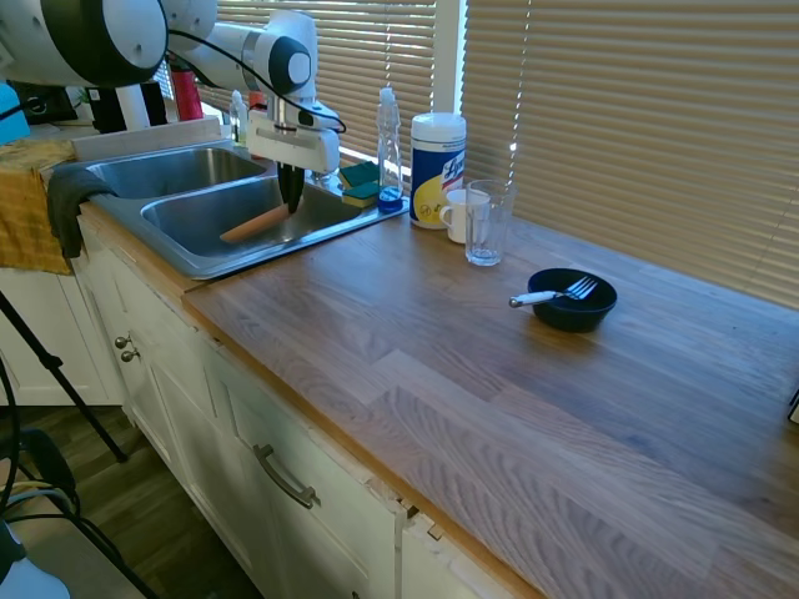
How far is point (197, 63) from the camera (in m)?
0.753
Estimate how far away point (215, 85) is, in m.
0.804
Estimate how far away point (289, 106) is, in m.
0.855
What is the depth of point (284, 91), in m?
0.782
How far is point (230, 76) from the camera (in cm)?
77.2
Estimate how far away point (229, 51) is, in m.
0.751
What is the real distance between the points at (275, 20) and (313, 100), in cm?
13.9
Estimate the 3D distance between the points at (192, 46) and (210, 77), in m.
0.216
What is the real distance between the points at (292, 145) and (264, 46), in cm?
19.3
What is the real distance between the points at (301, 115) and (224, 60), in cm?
14.7
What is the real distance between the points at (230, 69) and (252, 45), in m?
0.053
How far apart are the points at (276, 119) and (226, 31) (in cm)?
15.5
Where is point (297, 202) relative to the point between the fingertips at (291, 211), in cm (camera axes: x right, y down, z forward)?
1.4, -1.6, -0.8
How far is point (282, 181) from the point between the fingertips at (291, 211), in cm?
6.2
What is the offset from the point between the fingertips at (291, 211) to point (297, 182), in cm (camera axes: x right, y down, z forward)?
2.1, -4.8, -3.9
